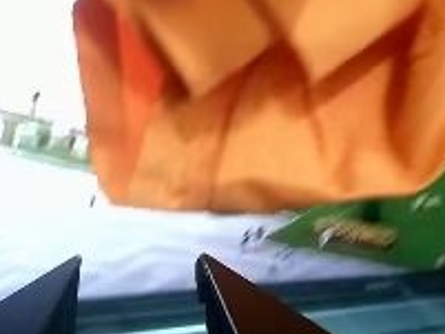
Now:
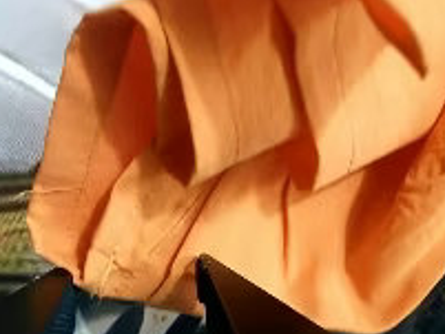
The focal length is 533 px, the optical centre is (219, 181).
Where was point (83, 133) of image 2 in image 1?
[108, 88]
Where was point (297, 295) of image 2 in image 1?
[337, 177]
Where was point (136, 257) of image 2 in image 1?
[185, 176]
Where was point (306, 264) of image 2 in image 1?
[343, 151]
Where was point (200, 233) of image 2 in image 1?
[232, 145]
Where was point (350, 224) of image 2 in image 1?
[386, 107]
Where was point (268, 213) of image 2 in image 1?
[294, 115]
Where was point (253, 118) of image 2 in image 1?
[224, 31]
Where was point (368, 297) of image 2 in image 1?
[406, 163]
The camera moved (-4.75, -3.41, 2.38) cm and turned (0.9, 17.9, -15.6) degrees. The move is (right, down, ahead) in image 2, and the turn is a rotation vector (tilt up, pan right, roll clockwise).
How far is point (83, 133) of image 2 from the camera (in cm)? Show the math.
In image 1: (108, 88)
Lens distortion: small
Without the rotation = (108, 88) rotated by (-0.9, -17.9, 15.6) degrees = (-48, 33)
Shift in x = -48 - 83 = -131 px
Pixels from centre = -48 - 219 = -267 px
Depth = (focal length × move right - pixels from centre × move ahead) / shift = (533 × (-4.75) - (-267) × 2.38) / (-131) = (-2531.75 - (-635.46)) / (-131) = -1896.29 / (-131) = 14.5 cm
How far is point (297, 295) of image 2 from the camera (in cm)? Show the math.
In image 1: (337, 177)
Lens distortion: small
Without the rotation = (337, 177) rotated by (-0.9, -17.9, 15.6) degrees = (166, 194)
Shift in x = 166 - 297 = -131 px
Pixels from centre = 166 - 219 = -53 px
Depth = (focal length × move right - pixels from centre × move ahead) / shift = (533 × (-4.75) - (-53) × 2.38) / (-131) = (-2531.75 - (-126.14)) / (-131) = -2405.61 / (-131) = 18.4 cm
